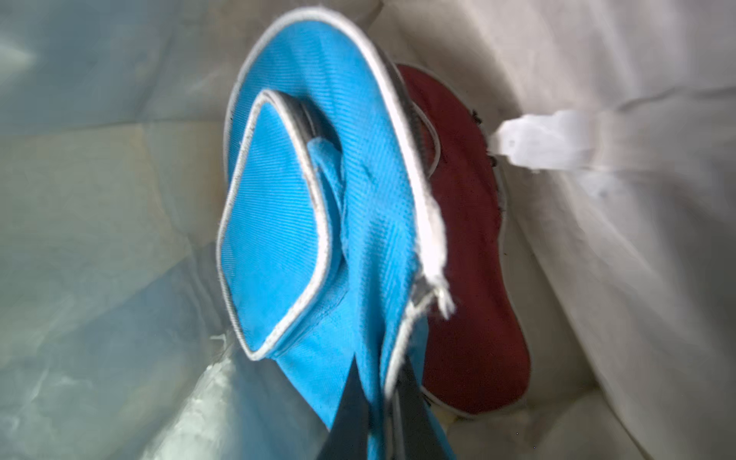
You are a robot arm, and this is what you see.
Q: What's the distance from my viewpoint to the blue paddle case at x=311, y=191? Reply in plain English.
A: Maybe 0.090 m.
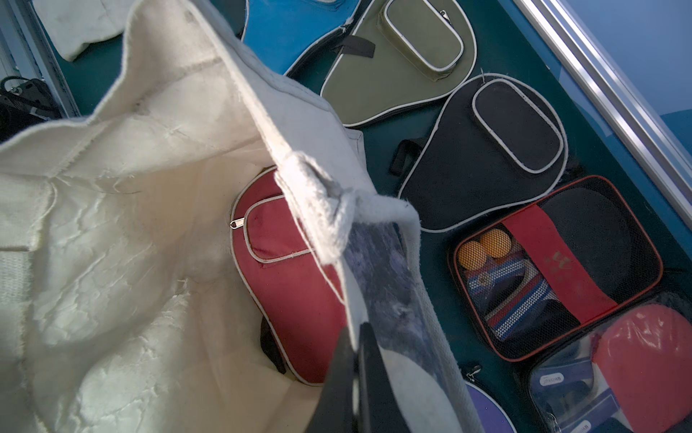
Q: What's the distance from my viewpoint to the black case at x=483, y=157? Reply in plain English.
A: Maybe 0.359 m.
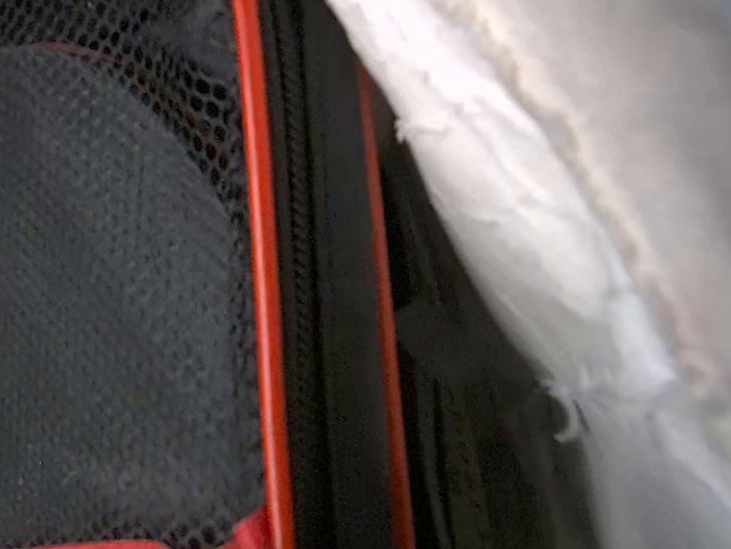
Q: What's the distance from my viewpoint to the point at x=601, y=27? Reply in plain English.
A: Maybe 0.080 m.
